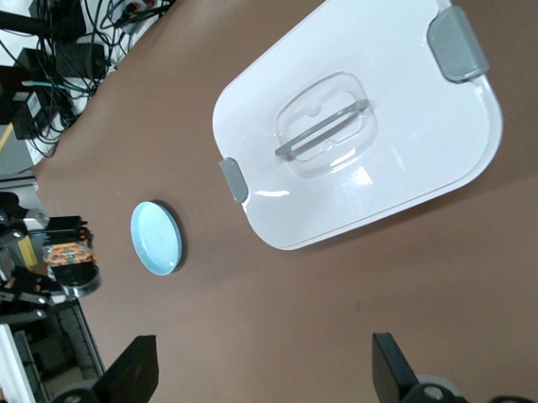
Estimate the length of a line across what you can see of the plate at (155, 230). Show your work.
Real size ≈ 18.3 cm
Edge pixels: (144, 202), (168, 274)
Apparent size = √((168 - 144)² + (274 - 202)²) = 76 px
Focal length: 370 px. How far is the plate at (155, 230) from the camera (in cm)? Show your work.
Depth = focal length × real size / apparent size = 370 × 18.3 / 76 = 89.1 cm
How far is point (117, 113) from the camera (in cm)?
89.7
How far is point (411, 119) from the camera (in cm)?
36.3
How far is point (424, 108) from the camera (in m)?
0.354
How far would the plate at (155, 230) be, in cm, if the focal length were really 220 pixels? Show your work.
Depth = focal length × real size / apparent size = 220 × 18.3 / 76 = 53.0 cm
